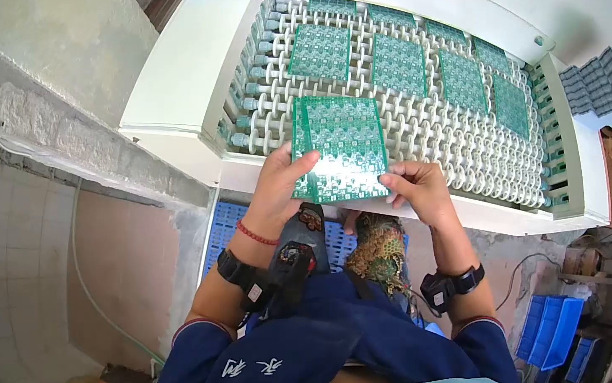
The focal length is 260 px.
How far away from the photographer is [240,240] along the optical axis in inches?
13.09

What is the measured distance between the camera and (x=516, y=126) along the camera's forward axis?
412 mm

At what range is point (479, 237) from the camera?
1316 mm

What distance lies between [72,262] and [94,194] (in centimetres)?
61.0

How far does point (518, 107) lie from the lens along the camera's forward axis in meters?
0.421

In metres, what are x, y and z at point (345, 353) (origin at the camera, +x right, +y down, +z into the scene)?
(0.040, 0.156, 0.215)

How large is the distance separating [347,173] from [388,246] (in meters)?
0.380

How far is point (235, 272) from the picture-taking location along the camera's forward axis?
0.330 metres

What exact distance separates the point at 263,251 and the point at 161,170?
0.702m

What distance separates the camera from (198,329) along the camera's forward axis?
0.958ft

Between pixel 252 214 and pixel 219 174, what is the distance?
102.3 cm

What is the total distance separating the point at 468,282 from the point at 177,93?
49.8 cm

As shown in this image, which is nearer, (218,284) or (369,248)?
(218,284)

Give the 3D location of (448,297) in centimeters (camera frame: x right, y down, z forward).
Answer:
(22.0, 15.8, 32.8)

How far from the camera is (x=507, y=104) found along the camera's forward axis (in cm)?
42.0

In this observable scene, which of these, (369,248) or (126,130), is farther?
(369,248)

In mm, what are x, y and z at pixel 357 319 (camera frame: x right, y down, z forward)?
(70, 166, 305)

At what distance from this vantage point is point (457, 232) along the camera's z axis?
1.001 ft

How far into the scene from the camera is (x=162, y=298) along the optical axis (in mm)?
1270

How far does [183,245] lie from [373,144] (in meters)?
1.304

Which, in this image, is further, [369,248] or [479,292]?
[369,248]
